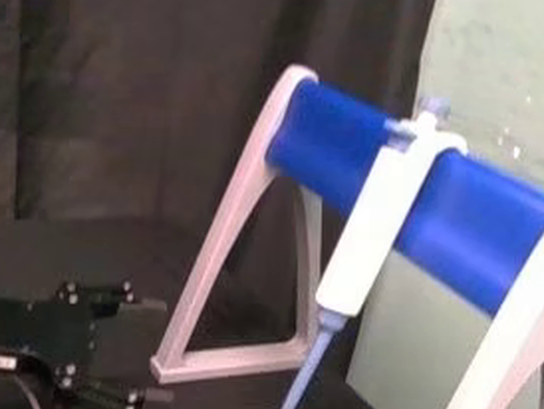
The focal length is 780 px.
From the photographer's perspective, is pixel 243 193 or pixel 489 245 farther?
pixel 243 193

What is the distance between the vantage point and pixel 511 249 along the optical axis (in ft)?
1.40

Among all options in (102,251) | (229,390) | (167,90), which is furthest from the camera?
(167,90)

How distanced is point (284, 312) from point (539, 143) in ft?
1.37

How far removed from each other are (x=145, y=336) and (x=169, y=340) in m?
0.07

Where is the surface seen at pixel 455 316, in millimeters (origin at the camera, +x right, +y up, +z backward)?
(228, -142, -998)

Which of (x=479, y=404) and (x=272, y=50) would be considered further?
(x=272, y=50)

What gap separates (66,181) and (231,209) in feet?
1.24

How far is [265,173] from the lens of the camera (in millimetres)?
625

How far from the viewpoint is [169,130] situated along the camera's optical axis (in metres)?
0.97

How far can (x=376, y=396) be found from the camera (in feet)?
3.69

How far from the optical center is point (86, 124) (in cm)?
91.8

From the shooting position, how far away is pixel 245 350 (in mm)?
715

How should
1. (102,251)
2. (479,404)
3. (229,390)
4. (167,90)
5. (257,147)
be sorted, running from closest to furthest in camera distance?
(479,404) → (257,147) → (229,390) → (102,251) → (167,90)

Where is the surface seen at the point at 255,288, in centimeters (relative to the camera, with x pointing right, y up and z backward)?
(-2.5, -12.1, -111.1)

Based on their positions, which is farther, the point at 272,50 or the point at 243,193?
the point at 272,50

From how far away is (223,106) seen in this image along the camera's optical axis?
38.59 inches

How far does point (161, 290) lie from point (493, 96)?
44.3 cm

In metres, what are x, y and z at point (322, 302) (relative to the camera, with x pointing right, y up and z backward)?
(0.030, -0.061, -0.482)

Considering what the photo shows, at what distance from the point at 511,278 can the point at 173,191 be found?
0.64 metres

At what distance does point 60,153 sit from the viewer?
91.8 cm

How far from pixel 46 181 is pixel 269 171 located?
39.9cm

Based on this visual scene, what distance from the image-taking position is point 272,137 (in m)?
0.62
